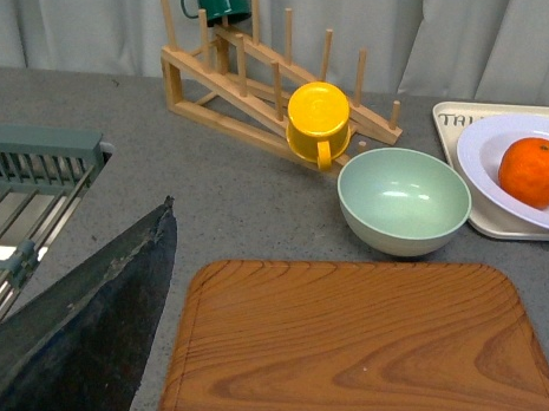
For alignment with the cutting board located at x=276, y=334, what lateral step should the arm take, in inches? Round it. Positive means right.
-2
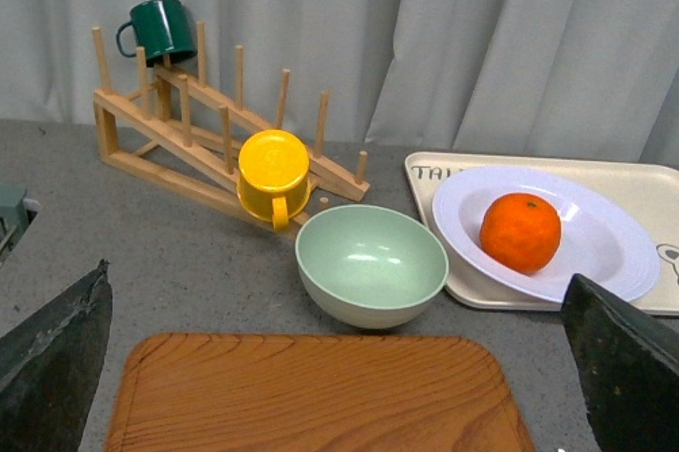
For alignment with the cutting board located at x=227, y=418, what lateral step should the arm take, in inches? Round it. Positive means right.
-2
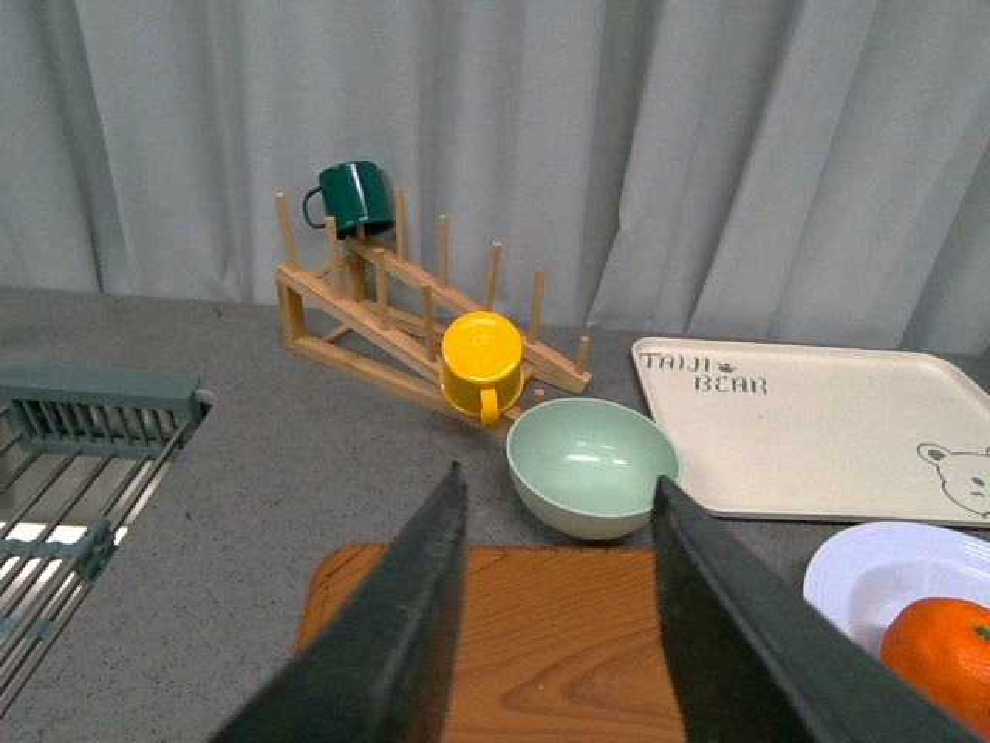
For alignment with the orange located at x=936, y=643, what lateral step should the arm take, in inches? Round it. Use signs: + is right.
+10
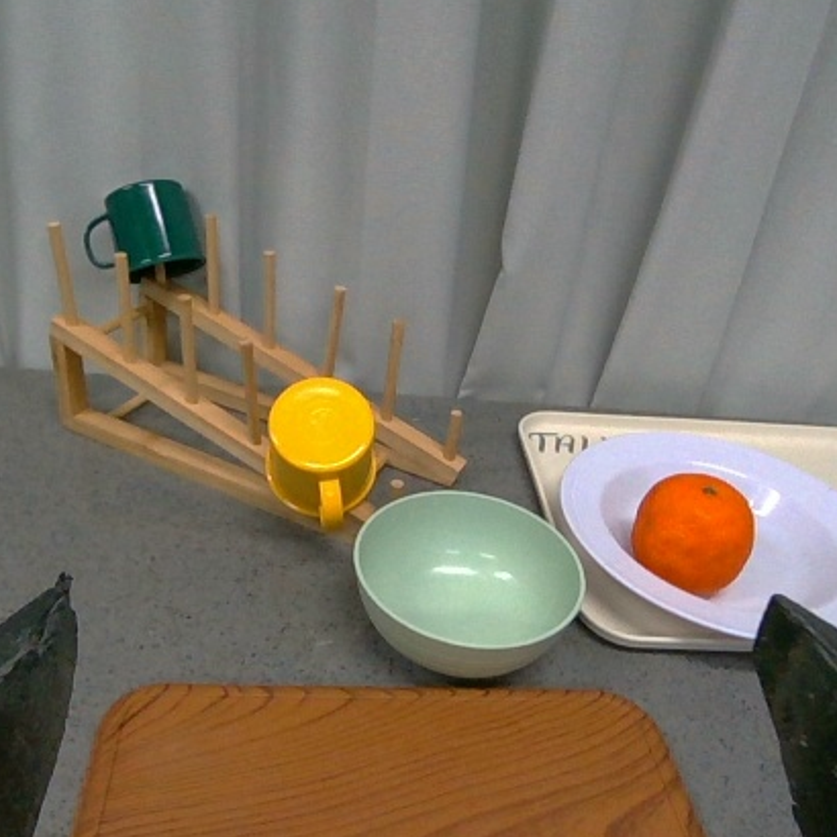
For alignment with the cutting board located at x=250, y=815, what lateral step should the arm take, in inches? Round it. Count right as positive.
-2
